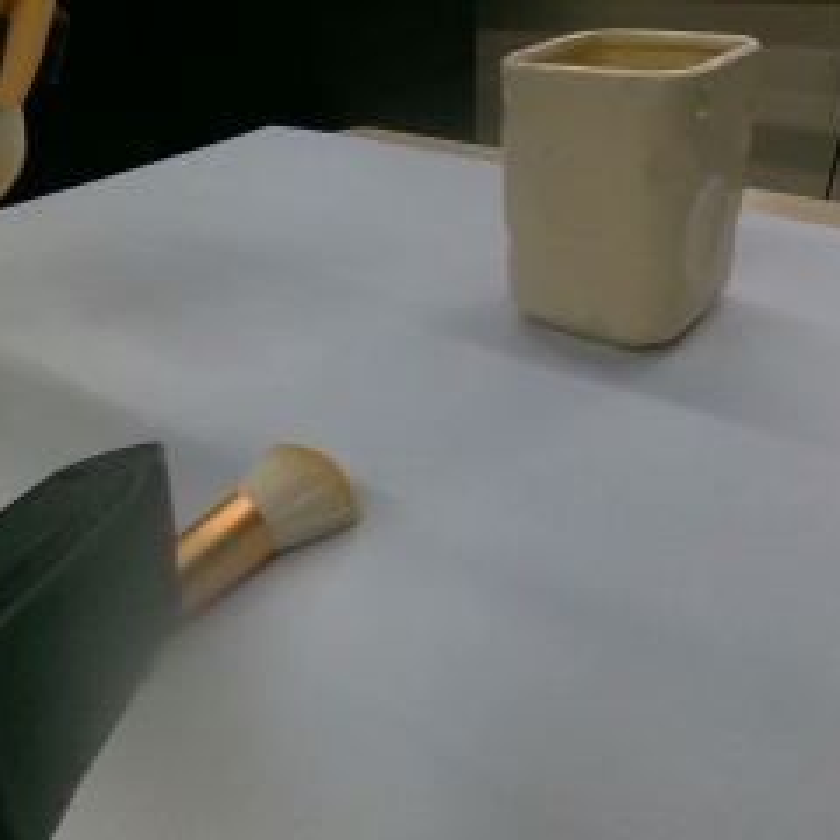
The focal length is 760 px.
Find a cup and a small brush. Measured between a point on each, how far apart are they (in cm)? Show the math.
Cup: at (628, 187), depth ≈ 27.3 cm
Small brush: at (267, 509), depth ≈ 22.0 cm
Gap in the image plane ≈ 15.9 cm
Depth gap = 27.3 - 22.0 = 5.3 cm
Total distance = √(gap in the image plane² + depth gap²) = √(15.9² + 5.3²) = 16.8 cm
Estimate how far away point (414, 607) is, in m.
0.210
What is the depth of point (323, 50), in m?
1.222
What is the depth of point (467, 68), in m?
1.450
